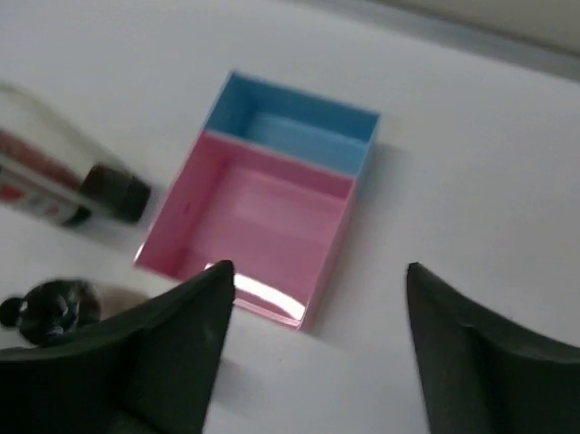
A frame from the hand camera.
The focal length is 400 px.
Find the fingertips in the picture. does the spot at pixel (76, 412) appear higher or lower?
Lower

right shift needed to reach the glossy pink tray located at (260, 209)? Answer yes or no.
No

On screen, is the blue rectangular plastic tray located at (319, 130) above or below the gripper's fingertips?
Above

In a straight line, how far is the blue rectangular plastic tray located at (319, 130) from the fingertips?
348 mm

